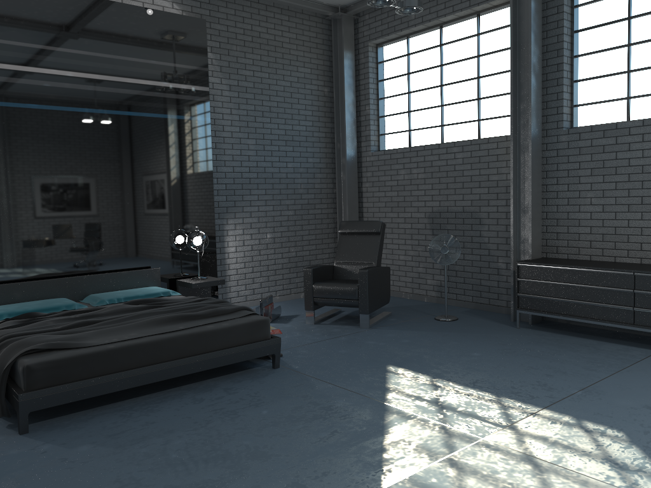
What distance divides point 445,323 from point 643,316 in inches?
74.6

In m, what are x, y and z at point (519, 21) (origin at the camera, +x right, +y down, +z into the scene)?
(1.99, -2.29, 5.81)

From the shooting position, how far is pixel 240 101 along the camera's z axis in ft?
23.3

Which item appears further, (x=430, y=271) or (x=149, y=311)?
(x=430, y=271)

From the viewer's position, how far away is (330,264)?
8.17 meters

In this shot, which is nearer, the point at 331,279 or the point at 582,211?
the point at 582,211

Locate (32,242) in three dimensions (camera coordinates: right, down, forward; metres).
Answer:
(-2.86, -0.02, 5.52)

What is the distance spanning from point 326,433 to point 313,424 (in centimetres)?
15

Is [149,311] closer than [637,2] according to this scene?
Yes

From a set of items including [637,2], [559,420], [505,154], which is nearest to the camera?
[559,420]

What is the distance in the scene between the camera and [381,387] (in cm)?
405

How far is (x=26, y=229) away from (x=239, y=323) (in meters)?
2.60

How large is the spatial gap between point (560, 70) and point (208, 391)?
4.61m

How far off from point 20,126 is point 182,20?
216cm

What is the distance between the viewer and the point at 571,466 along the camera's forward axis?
9.22ft

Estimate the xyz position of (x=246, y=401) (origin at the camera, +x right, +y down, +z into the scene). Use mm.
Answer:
(-542, 1078, 3863)

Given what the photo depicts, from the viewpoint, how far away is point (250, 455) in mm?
3033

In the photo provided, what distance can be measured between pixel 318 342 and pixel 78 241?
2.68 m

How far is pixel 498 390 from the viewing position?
393 centimetres

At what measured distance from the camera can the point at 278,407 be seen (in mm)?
3728

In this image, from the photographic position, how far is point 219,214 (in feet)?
22.9

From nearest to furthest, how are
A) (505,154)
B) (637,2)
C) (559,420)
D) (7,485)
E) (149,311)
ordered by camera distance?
(7,485) → (559,420) → (149,311) → (637,2) → (505,154)

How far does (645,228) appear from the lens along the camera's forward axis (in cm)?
522
